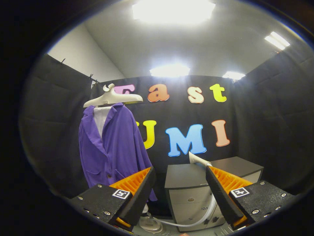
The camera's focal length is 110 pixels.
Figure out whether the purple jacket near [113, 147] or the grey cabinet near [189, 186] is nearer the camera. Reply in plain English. When the grey cabinet near [189, 186] and the purple jacket near [113, 147] are compared by distance to the camera, the closer is the grey cabinet.
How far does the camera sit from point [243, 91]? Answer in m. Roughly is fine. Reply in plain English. The camera sees point [243, 91] at a depth of 0.90 metres.
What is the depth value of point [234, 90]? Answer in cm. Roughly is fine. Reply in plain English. Point [234, 90] is at a depth of 104 centimetres.
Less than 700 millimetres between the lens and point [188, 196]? Yes.
